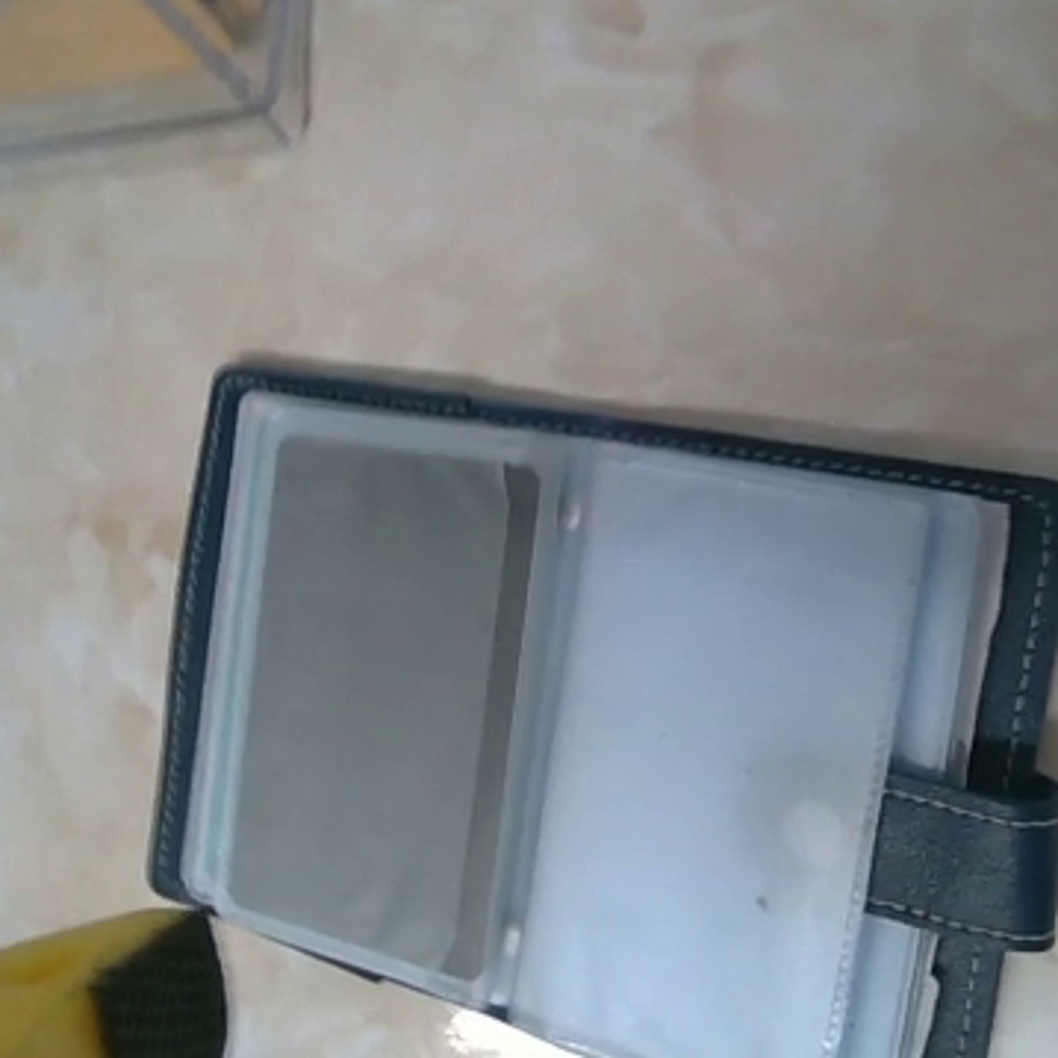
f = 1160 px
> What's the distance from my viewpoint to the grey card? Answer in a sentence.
That's 19.9 centimeters.
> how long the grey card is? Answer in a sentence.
I'd put the grey card at 8.4 centimeters.
